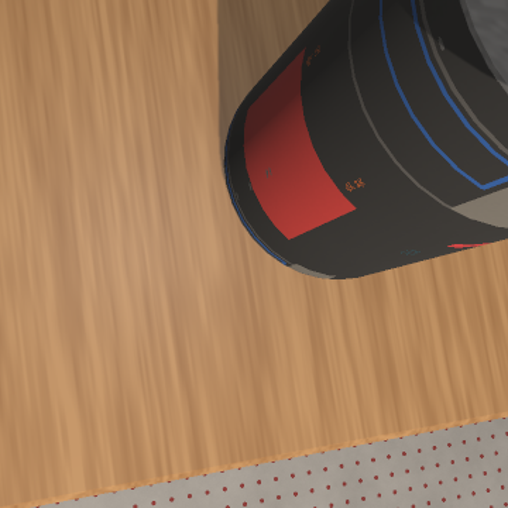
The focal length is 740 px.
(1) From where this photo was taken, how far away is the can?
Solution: Roughly 12.0 centimetres.
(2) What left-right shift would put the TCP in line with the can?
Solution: 1.8 centimetres to the right, approximately.
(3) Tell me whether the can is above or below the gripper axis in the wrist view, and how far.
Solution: Estimate: 4.4 centimetres up.
